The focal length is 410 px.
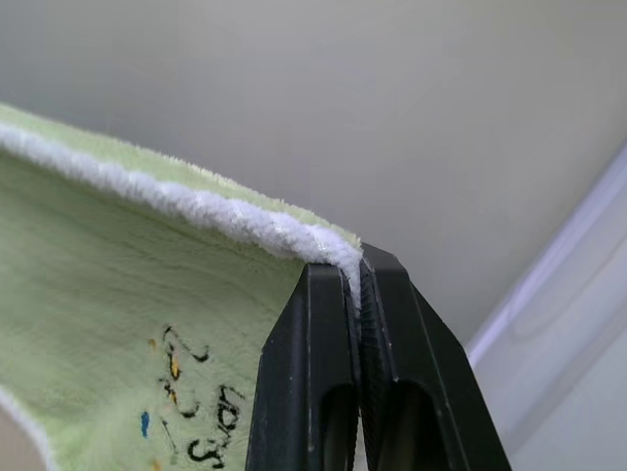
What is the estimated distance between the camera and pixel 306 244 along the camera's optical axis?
0.284 feet

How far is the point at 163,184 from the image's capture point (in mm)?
92

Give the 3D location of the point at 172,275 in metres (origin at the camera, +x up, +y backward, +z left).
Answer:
(-0.012, -0.120, 0.042)

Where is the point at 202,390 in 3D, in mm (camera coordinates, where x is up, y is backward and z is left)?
(-46, -118, 32)

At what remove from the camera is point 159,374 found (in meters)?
0.14

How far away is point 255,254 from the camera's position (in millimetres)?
96

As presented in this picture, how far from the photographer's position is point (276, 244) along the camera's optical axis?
0.290 ft

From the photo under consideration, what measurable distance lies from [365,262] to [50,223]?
11.8cm

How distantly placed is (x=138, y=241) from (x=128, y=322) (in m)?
0.04

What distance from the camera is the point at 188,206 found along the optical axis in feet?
0.30

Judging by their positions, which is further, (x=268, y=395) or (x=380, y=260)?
(x=380, y=260)

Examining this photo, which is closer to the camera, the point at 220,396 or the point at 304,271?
the point at 304,271

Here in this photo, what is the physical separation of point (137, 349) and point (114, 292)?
0.072 feet

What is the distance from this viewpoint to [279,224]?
0.09 meters

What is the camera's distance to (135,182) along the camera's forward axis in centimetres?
9.4

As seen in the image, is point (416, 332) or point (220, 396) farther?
point (220, 396)

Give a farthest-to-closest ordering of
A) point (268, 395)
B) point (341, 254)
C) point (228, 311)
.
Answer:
point (228, 311), point (341, 254), point (268, 395)

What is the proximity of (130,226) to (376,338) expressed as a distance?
8.3cm

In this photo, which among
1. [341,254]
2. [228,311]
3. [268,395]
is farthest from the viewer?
[228,311]

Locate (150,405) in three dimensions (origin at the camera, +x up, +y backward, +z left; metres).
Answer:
(-0.058, -0.135, 0.055)

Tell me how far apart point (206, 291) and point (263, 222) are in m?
0.04

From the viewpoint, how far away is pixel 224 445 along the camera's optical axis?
11.2cm

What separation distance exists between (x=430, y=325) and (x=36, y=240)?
145mm
